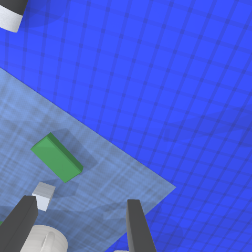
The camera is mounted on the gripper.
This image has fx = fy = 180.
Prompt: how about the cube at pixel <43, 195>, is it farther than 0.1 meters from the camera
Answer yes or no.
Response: Yes

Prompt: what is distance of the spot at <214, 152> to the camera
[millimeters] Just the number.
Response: 199

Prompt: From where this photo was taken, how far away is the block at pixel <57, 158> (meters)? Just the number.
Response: 0.182

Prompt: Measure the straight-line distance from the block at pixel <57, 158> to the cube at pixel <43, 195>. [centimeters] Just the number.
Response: 4.8

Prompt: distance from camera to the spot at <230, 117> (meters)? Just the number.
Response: 0.185

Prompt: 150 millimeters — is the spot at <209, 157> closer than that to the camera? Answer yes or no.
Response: No

